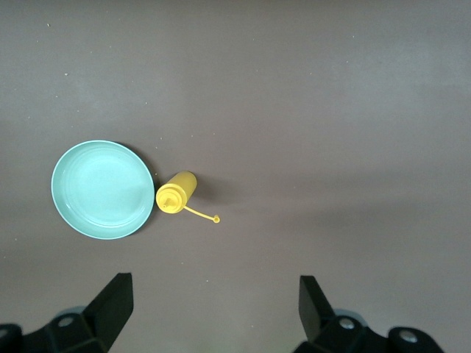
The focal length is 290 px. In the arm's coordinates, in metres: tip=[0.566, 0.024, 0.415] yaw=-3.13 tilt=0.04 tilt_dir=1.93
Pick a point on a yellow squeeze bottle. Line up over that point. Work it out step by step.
Yellow squeeze bottle: pixel (174, 194)
Spot straight below the gripper: (226, 175)
Offset right in the image: about -0.077 m
Offset up in the image: about -0.006 m
Image right, in the arm's axes = (cos(yaw), sin(yaw)) = (cos(-3.13), sin(-3.13)) = (-1.000, -0.012)
Image up, in the arm's axes = (-sin(yaw), cos(yaw)) = (0.012, -1.000)
Move = offset right * image right + offset up * image up = -0.077 * (-1.000, -0.012) + (-0.006) * (0.012, -1.000) = (0.077, 0.007) m
New position = tip + move = (0.566, 0.024) + (0.077, 0.007) = (0.643, 0.031) m
Distance to move = sqrt(0.077^2 + 0.007^2) = 0.077 m
Lined up before moving (within 0.02 m)? 0.077 >= 0.02, so no
